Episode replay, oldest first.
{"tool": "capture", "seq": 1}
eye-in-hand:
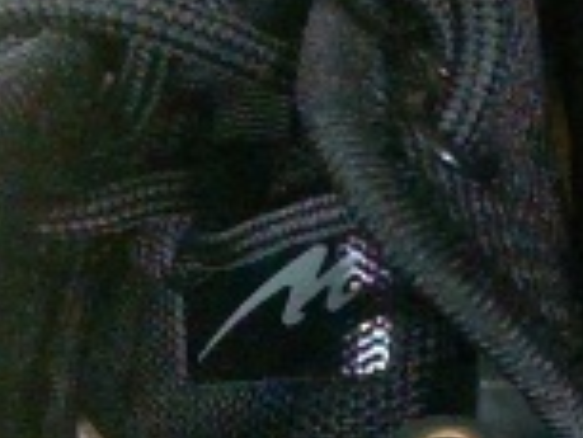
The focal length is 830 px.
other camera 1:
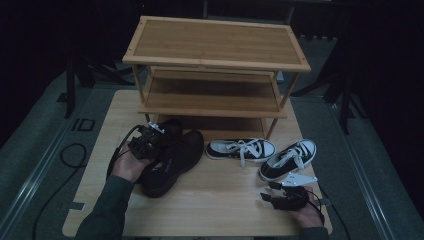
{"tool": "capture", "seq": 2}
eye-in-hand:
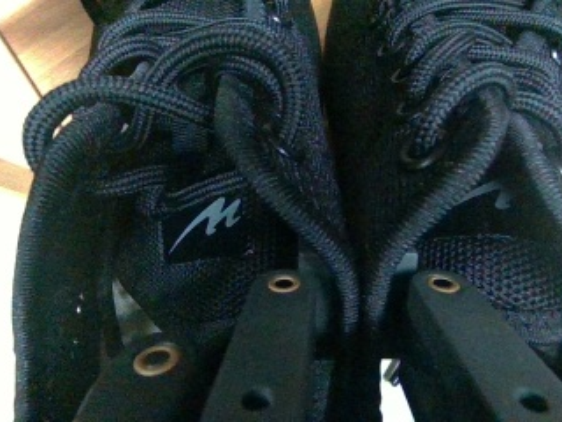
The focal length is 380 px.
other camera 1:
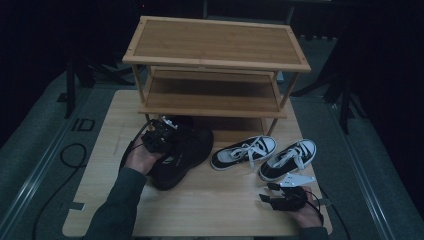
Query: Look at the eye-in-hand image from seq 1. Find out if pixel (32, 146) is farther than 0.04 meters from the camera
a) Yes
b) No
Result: a
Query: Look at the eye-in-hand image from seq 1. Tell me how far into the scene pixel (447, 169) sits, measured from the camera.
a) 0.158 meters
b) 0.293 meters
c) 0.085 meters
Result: c
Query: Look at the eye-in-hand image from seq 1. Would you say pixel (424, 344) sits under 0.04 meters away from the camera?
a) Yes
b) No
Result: b
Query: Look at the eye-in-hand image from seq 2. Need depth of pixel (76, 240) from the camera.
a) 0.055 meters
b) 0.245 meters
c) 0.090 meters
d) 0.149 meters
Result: c
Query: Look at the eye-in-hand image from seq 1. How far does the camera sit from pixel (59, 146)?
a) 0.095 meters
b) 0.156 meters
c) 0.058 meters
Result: a
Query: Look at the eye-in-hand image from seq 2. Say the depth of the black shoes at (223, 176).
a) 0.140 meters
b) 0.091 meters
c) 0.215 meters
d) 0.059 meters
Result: b
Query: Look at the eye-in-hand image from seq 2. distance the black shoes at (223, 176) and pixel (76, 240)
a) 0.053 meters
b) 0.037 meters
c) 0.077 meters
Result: b
